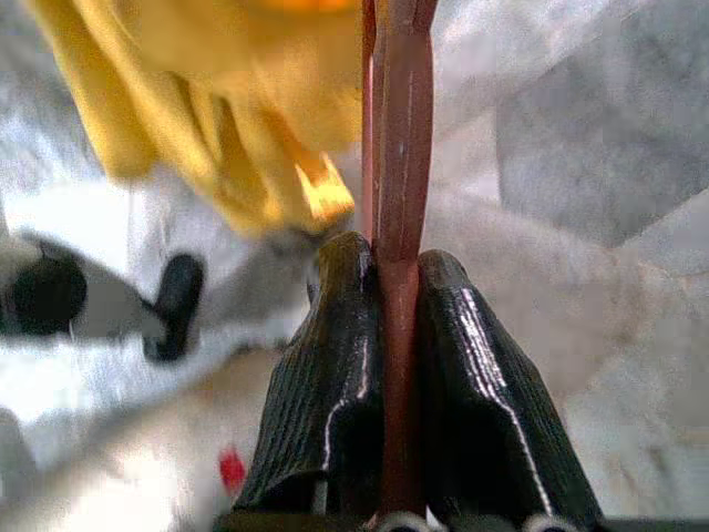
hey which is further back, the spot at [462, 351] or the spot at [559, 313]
the spot at [559, 313]
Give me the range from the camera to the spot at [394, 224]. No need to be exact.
about 8 cm
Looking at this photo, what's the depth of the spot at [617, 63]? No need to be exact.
about 72 cm
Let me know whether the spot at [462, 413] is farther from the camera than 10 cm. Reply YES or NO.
NO
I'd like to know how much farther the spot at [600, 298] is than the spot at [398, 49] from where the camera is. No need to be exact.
about 62 cm
